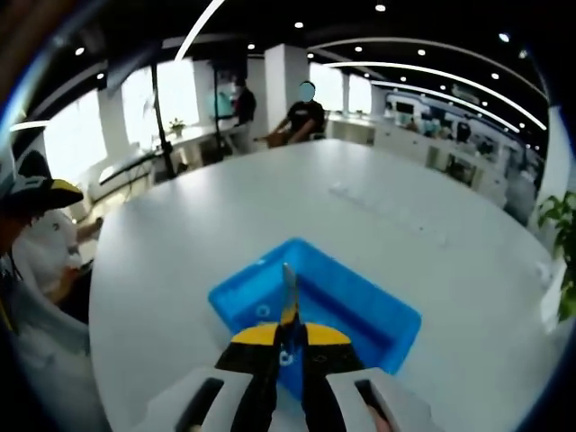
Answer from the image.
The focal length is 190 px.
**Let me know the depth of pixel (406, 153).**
1.872 metres

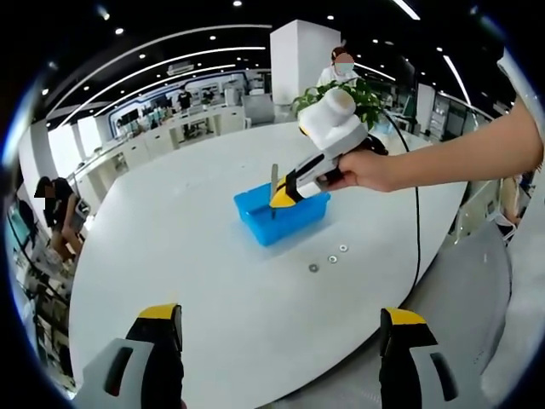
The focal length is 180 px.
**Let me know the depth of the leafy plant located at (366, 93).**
0.538 metres

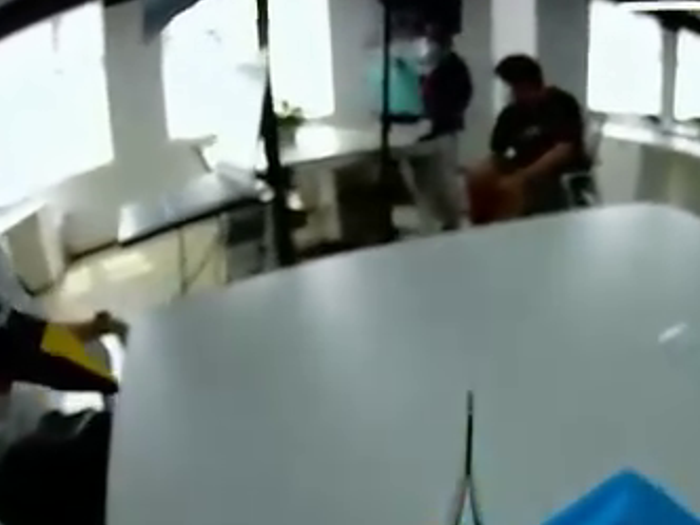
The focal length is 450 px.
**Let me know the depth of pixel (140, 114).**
3.650 metres

